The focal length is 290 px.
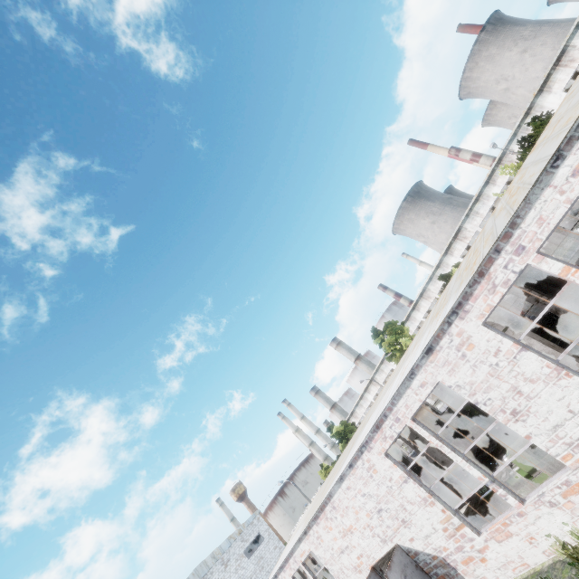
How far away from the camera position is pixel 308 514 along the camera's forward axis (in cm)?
1678

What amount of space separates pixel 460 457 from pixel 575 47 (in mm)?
39339

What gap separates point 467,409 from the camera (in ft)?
61.9

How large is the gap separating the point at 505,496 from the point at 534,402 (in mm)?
3000

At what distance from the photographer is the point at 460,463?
8.25 meters

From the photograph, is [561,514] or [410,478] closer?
[561,514]

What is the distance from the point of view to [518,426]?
23.3 ft

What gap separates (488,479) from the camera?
7859mm

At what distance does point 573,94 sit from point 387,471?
12289mm

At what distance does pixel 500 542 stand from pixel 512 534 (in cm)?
52

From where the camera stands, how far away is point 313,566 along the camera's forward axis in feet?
182

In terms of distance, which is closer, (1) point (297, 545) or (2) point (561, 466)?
(2) point (561, 466)

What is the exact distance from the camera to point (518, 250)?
20.6 feet

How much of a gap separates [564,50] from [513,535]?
40221 mm

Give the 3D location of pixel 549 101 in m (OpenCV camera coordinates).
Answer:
(25.72, -18.56, 28.62)

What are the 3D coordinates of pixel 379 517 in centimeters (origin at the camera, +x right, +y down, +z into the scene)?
(332, 842, 1067)

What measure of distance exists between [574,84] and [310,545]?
67.5ft

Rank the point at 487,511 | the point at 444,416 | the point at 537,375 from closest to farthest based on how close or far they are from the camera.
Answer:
the point at 537,375 < the point at 487,511 < the point at 444,416

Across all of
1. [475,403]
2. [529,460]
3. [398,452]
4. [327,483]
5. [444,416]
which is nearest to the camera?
[475,403]

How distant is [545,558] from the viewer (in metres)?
7.44

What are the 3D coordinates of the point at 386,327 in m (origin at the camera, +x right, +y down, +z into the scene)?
(9.16, 3.62, 27.27)

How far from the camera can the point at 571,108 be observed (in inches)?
256

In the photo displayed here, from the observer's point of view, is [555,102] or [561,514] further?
[555,102]
